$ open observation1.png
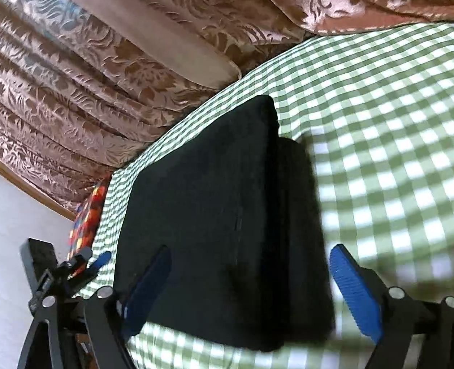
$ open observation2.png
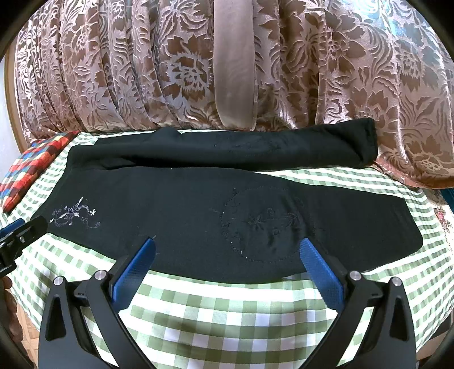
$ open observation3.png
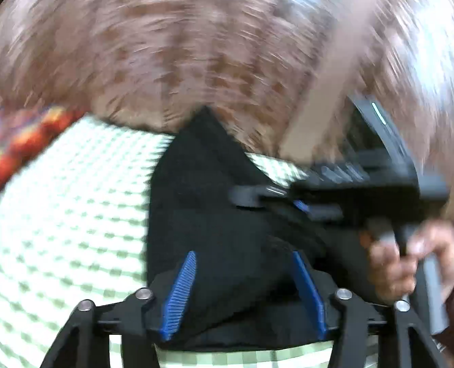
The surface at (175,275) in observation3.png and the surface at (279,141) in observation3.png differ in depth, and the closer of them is the surface at (175,275) in observation3.png.
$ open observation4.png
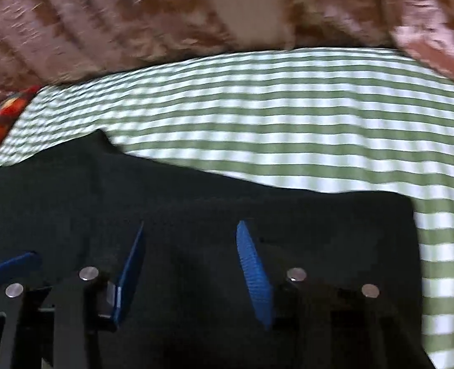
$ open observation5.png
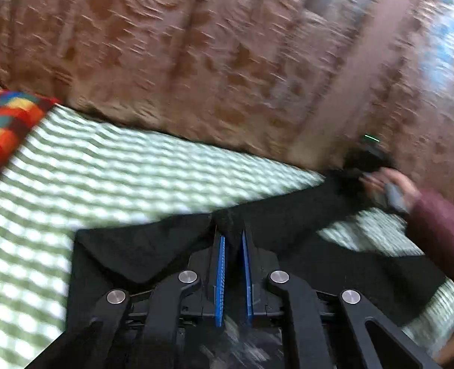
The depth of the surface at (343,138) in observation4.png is 0.22m.
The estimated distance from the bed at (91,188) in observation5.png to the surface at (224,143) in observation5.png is 0.31m.
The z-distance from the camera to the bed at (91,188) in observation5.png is 0.31m.
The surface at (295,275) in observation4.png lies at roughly 0.07m from the camera.
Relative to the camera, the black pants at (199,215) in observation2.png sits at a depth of 0.24m.
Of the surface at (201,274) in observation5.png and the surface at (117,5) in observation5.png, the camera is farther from the surface at (117,5) in observation5.png.
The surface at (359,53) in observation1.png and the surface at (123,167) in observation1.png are 0.84m apart.
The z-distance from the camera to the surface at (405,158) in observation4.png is 0.19m.
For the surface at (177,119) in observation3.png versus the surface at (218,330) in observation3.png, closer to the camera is the surface at (218,330) in observation3.png.
